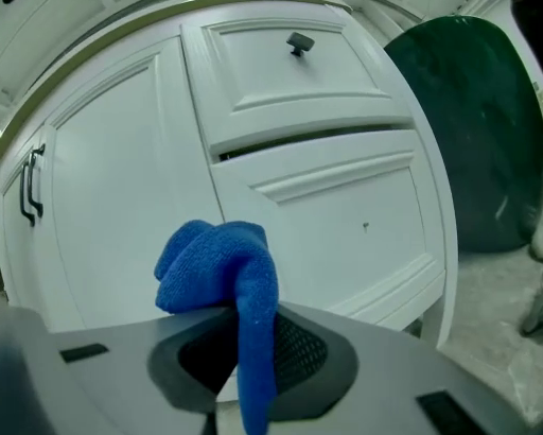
From the viewpoint of this photo, the blue cloth at (219, 266) is 7.7 centimetres away.
The surface at (275, 366) lies at roughly 7.9 centimetres from the camera.
The estimated depth of the surface at (160, 324) from the camera is 5.5 centimetres.
The surface at (362, 97) sits deeper in the scene than the surface at (242, 250), by 8.4 centimetres.
Straight-line distance, the blue cloth at (219, 266) to the surface at (373, 258): 17.5 centimetres.
In this image, the depth of the surface at (373, 258) is roughly 16.9 centimetres.
The nearer to the camera, of the surface at (344, 248) and the surface at (232, 118), is the surface at (232, 118).
